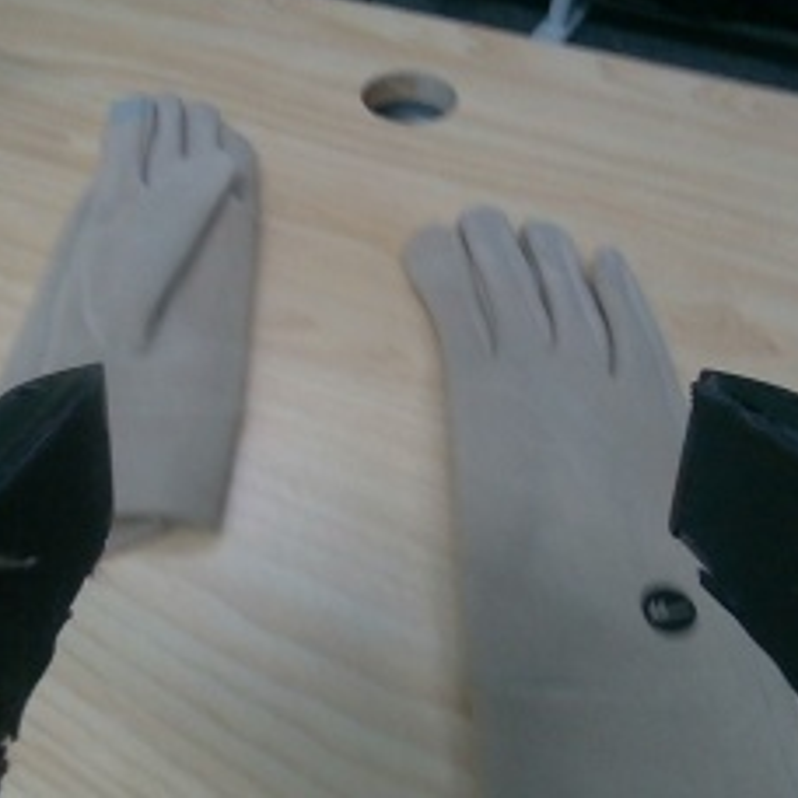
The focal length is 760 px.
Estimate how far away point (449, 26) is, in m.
0.44
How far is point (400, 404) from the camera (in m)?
0.27
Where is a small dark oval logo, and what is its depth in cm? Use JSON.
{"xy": [666, 603], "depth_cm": 21.3}
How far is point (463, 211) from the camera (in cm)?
33.9
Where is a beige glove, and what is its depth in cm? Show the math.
Position in the image: (141, 309)
Edges: (38, 302), (248, 342)
Apparent span = √((248 − 38)² + (342 − 302)²) = 214 px
Real span ≈ 8.4 cm
Distance = focal length × real span ÷ apparent span = 760 × 8.4 ÷ 214 = 29.8 cm
